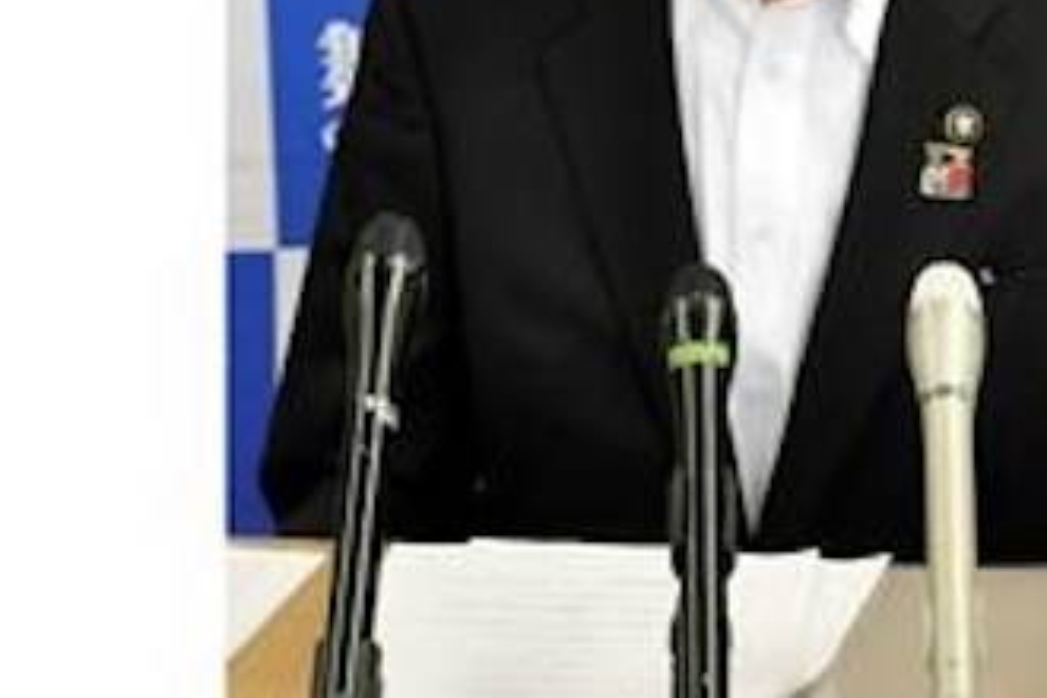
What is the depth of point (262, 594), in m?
4.29
